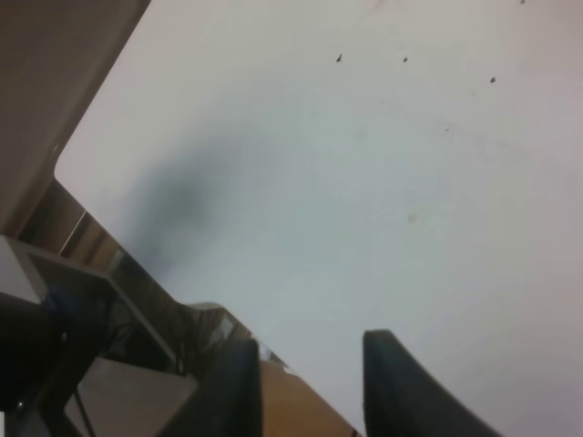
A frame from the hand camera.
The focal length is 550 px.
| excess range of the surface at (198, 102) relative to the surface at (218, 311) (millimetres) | 111 |
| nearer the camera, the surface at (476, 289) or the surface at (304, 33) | surface at (476, 289) |
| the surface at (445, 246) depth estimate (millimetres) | 343 |
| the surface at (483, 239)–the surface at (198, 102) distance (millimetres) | 336 |
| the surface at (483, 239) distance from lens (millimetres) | 330 |
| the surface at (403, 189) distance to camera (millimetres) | 376 |
